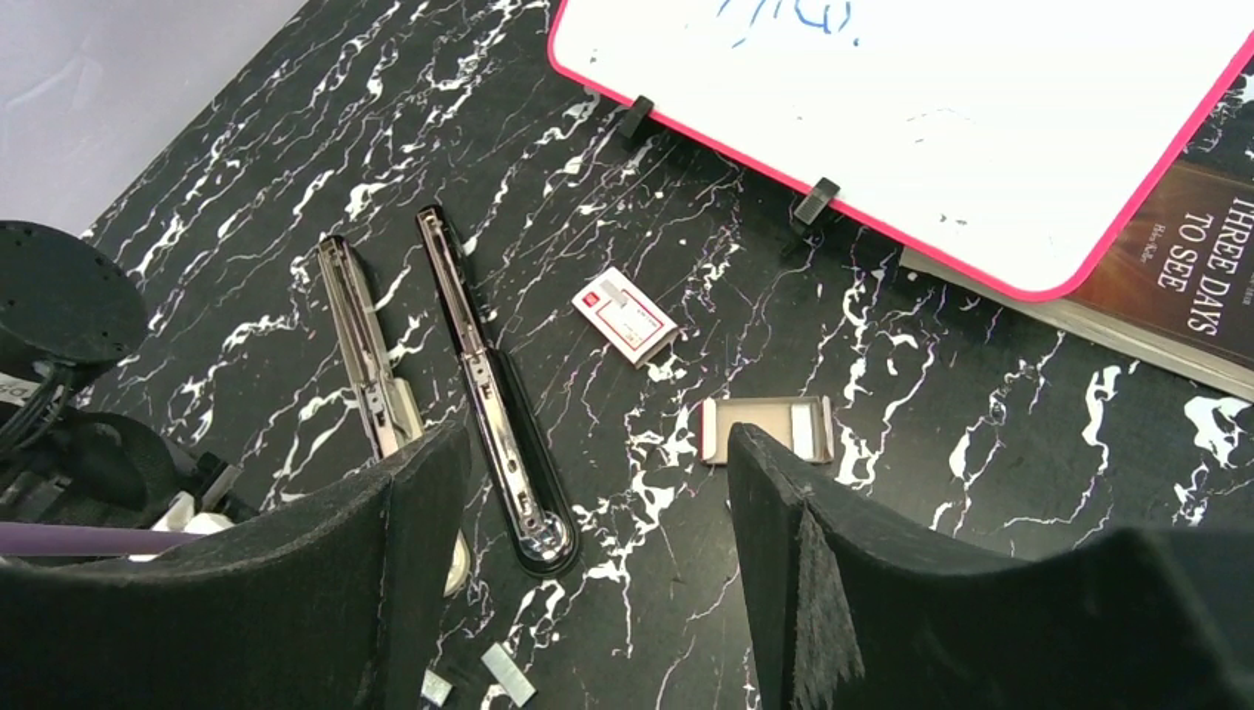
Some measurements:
Input: From this photo, how wide is the small white box at (x=629, y=318)?
[A] 183 mm
[B] 84 mm
[C] 38 mm
Output: C
Input: depth check: the pink-framed whiteboard vs the small white box at (x=629, y=318), which is farther
[A] the pink-framed whiteboard
[B] the small white box
Output: B
Input: What's the as-the-crow-flies distance from the book at (x=1160, y=303) to the small white box at (x=629, y=318)?
[A] 179 mm
[B] 309 mm
[C] 103 mm
Output: B
